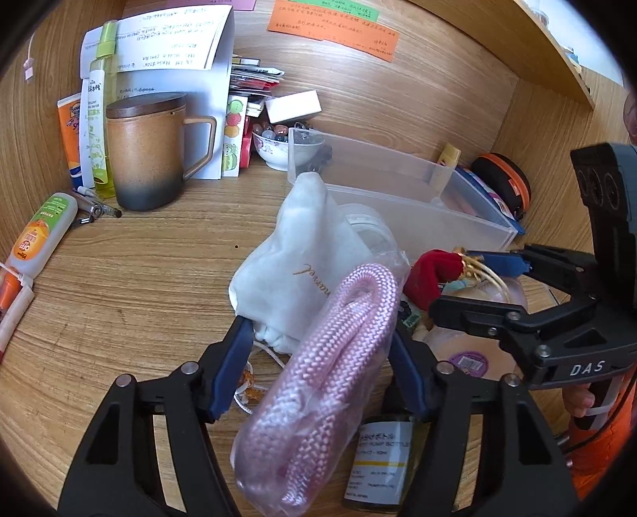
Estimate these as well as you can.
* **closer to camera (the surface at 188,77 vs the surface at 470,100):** the surface at 188,77
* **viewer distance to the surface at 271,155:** 307 millimetres
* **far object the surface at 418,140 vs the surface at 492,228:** the surface at 418,140
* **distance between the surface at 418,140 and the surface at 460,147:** 115 millimetres
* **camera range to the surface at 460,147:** 434 millimetres
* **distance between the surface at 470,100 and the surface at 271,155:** 425 millimetres
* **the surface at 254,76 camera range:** 219 millimetres
